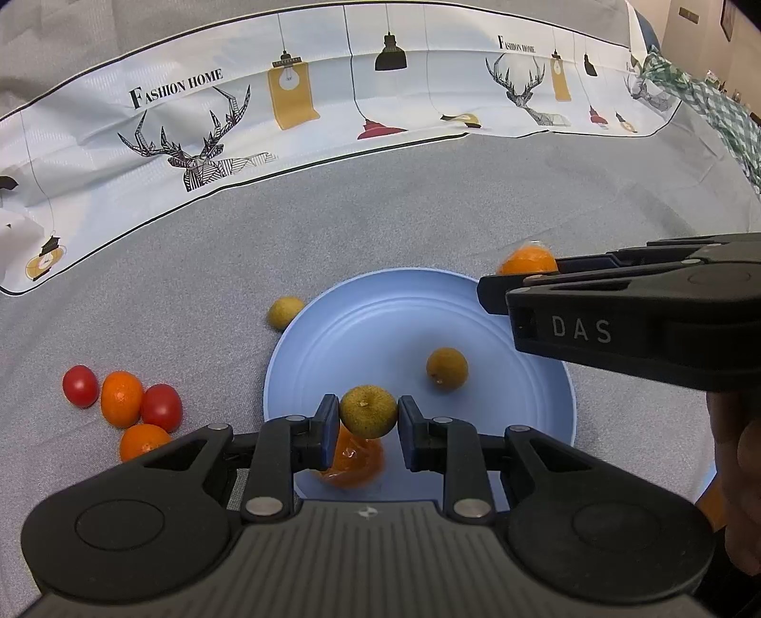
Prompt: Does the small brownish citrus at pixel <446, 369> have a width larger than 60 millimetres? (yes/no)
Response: no

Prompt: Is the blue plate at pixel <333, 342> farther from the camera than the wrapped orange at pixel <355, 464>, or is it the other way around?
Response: the blue plate

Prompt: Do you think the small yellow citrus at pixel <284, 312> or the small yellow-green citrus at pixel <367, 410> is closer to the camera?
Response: the small yellow-green citrus

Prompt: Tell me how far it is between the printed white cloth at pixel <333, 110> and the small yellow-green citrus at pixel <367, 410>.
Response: 491 millimetres

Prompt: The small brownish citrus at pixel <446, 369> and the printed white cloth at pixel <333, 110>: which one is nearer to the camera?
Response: the small brownish citrus

